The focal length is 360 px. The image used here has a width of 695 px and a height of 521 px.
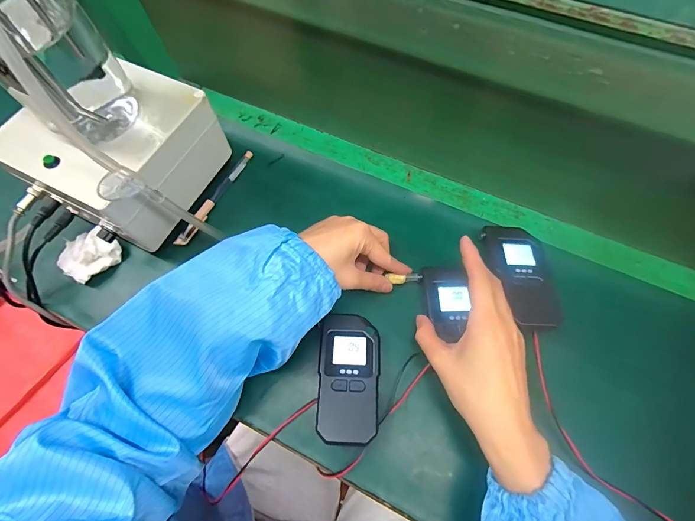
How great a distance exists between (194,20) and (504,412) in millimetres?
959

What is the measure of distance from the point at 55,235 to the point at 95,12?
0.25m

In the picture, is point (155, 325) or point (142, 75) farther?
point (142, 75)

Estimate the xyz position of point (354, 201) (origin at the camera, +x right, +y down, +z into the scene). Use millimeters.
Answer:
(9, -71, 431)

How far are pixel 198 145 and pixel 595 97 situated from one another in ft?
1.79

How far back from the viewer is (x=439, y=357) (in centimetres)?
30.7

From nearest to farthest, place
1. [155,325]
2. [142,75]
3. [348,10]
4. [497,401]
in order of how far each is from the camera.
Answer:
[497,401] < [155,325] < [142,75] < [348,10]

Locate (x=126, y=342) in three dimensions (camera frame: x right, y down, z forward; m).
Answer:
(-0.202, 0.075, 0.324)

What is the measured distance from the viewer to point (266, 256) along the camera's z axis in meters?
0.31

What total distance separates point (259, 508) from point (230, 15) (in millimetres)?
968

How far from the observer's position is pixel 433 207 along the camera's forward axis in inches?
16.87

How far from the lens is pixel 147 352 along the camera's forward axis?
1.026ft

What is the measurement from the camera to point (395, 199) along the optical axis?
43.1cm

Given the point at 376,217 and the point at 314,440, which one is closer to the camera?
the point at 314,440

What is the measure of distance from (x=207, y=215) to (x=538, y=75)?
0.51m

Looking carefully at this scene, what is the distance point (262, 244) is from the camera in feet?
1.06

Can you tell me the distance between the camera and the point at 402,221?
0.42m

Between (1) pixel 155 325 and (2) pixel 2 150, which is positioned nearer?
(1) pixel 155 325

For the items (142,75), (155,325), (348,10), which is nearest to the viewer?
(155,325)

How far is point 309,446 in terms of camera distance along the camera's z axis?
32.8 centimetres

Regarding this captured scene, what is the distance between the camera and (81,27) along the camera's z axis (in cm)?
28.4

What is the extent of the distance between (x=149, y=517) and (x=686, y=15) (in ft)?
2.98

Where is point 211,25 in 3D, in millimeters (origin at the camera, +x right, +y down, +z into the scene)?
(-308, -536, 808)
